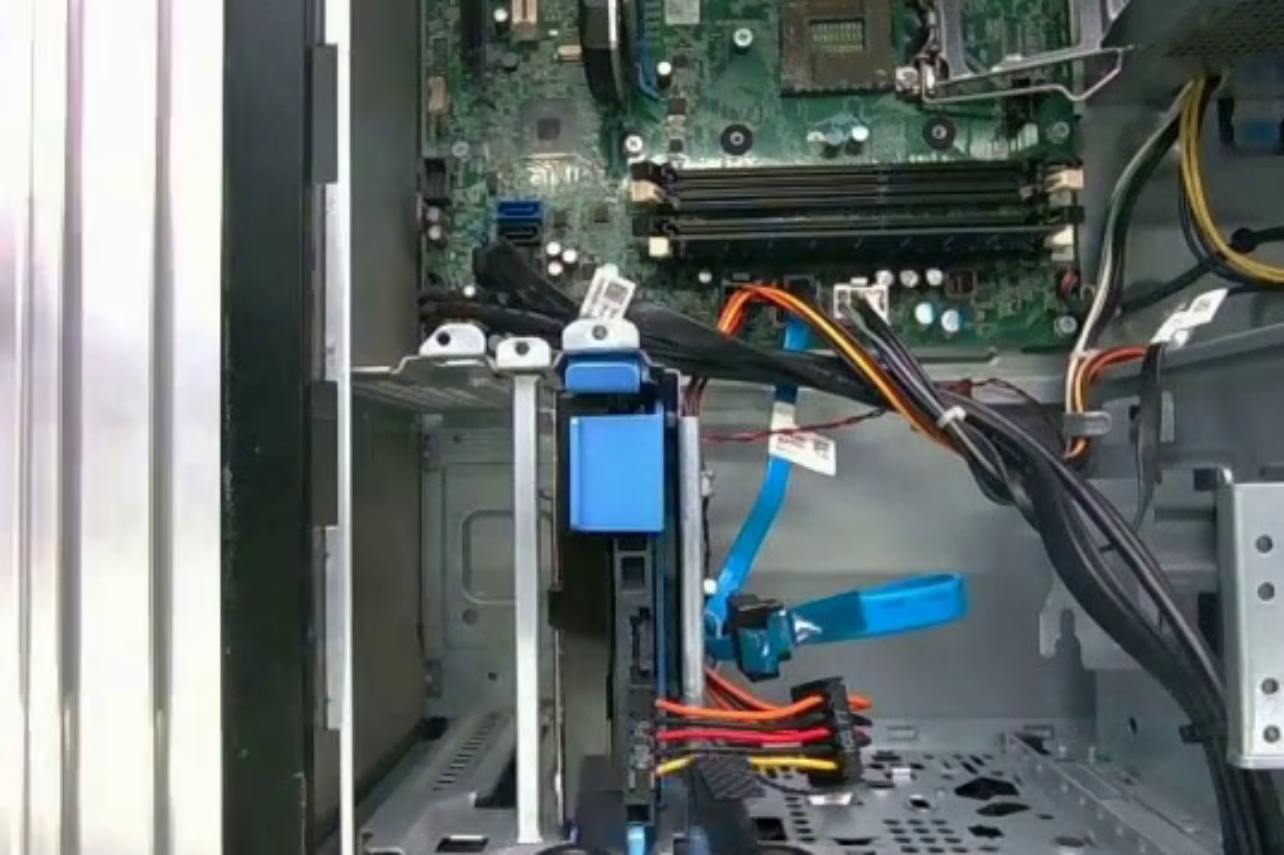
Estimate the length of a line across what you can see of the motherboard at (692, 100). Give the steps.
True size ≈ 24.1 cm
Edge pixels: (425, 100), (1074, 100)
Size in pixels = 1074 − 425 = 649 px
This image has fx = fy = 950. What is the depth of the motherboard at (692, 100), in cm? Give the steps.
Depth = focal length × true size ÷ size in pixels = 950 × 24.1 ÷ 649 = 35.3 cm
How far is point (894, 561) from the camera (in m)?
0.365
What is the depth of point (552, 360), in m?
0.218
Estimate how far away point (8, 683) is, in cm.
38.8
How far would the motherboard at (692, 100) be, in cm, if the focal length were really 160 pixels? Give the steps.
Depth = focal length × true size ÷ size in pixels = 160 × 24.1 ÷ 649 = 5.9 cm
